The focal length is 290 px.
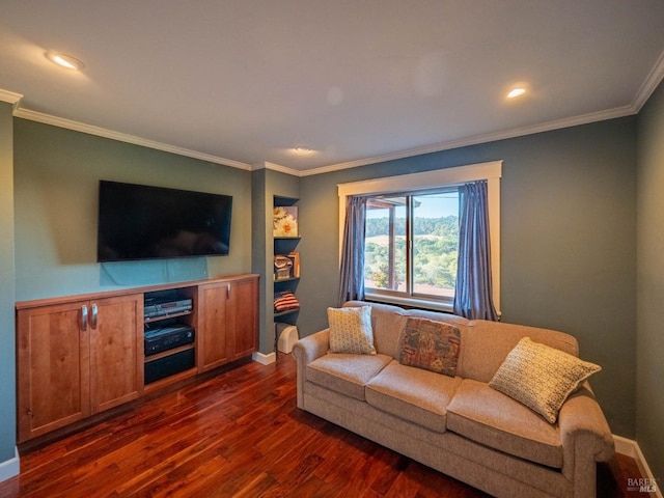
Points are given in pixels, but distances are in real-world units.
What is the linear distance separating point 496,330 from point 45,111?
394 cm

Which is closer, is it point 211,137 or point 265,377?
point 211,137

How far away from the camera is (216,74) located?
5.56 feet

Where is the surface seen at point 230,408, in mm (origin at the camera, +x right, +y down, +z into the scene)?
(-942, 1483, 2699)

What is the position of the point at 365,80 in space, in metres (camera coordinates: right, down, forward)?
(0.20, -1.02, 1.76)

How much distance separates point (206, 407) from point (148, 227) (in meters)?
1.78

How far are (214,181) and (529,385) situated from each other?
11.7 feet

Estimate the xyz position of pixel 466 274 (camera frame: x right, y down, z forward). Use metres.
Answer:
(1.29, 0.24, 2.78)

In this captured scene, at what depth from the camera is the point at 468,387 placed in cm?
214

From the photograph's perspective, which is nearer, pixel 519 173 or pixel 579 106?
pixel 579 106

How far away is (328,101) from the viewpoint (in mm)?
2020

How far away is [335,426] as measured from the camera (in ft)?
8.04

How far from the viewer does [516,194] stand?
2.57m

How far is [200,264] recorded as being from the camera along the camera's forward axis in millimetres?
3369

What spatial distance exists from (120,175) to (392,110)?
2.52 metres

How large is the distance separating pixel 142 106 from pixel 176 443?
8.33ft

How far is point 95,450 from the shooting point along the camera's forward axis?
2.15 metres

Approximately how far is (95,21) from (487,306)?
127 inches

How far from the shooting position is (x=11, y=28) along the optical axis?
1.33 metres

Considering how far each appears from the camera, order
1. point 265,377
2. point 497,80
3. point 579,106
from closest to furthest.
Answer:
point 497,80 → point 579,106 → point 265,377

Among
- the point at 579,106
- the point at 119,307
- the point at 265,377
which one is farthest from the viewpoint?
the point at 265,377

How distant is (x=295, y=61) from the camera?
61.8 inches
